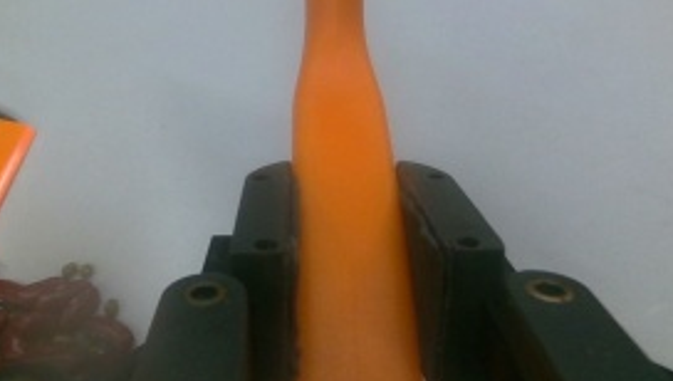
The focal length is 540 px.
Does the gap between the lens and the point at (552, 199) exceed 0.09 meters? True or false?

true

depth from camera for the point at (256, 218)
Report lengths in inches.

About 3.4 inches.

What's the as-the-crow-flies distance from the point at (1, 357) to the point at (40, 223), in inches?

Around 1.9 inches, point to point.

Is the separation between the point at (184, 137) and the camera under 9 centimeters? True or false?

false

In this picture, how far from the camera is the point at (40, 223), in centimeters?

Roughly 18.0 centimeters.

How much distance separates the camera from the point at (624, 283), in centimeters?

Estimated at 17.7 centimeters.

